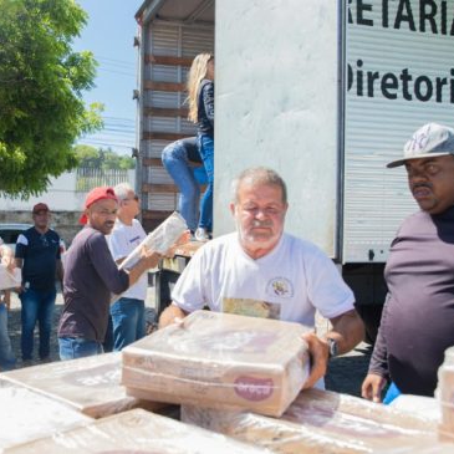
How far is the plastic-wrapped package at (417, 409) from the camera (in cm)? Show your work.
Edge pixels: (388, 404), (439, 421)
Physical size: about 15.1 cm
Size in the image = sqrt((439 - 388)^2 + (421 - 404)^2) = 54 px
Focal length: about 620 px
Distance = focal length * physical size / size in the image = 620 * 15.1 / 54 = 173.4 cm
